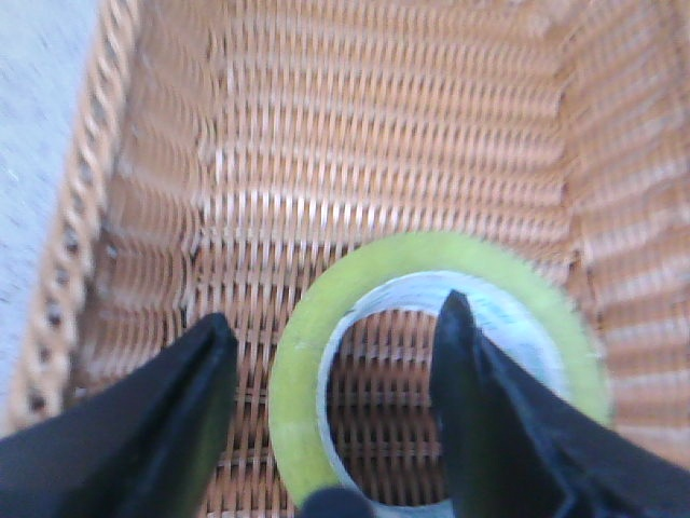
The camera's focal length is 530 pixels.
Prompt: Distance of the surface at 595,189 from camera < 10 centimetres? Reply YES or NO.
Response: NO

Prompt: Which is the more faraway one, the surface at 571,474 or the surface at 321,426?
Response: The surface at 321,426

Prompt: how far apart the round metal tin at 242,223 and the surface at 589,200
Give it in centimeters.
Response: Not in this picture

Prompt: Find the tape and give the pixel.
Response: 307,368

